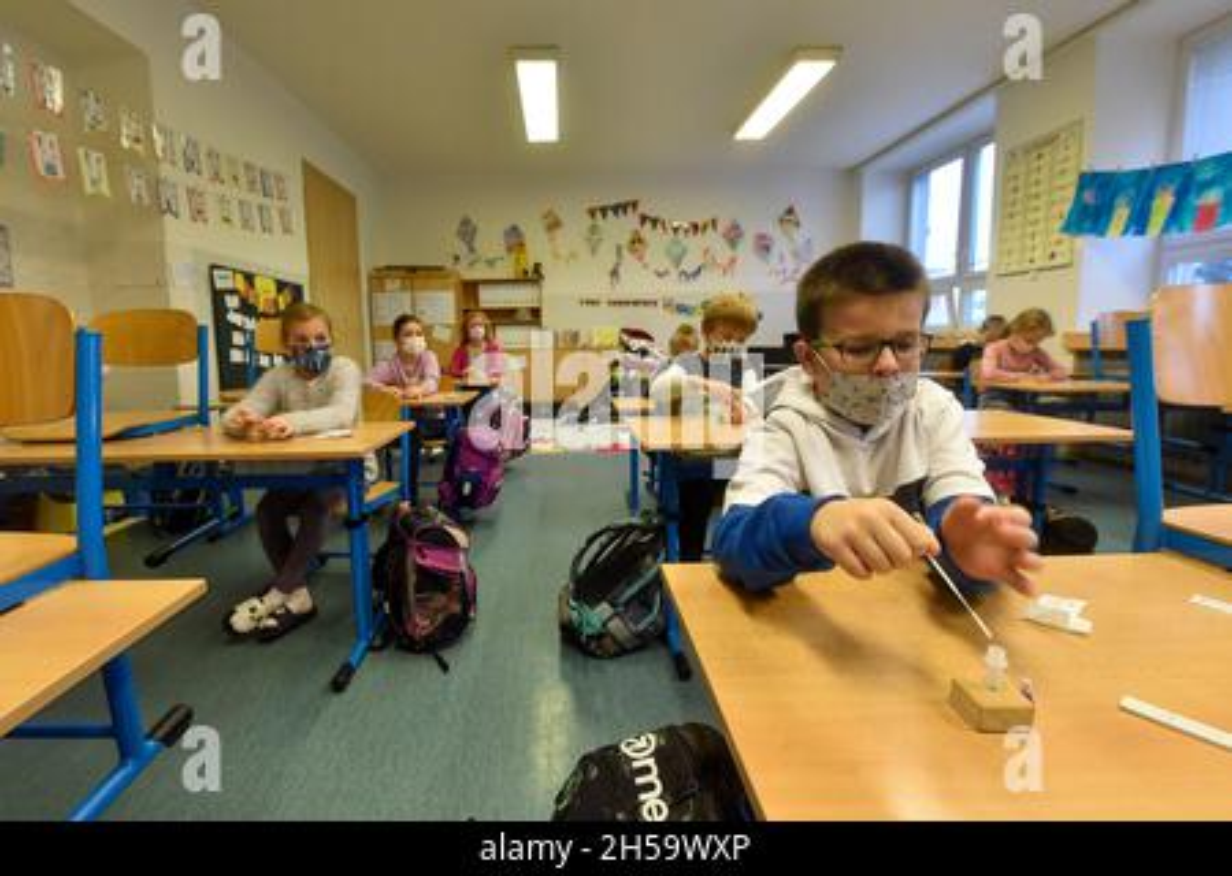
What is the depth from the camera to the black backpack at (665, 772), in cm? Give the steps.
Edge pixels: (555, 798), (749, 799)
Real span parallel to the image plane ≈ 23.0 cm
Span in the image = sqrt((749 - 555)^2 + (799 - 798)^2) = 194 px
Focal length ≈ 630 px
Depth = focal length * real span / span in the image = 630 * 23.0 / 194 = 74.7 cm
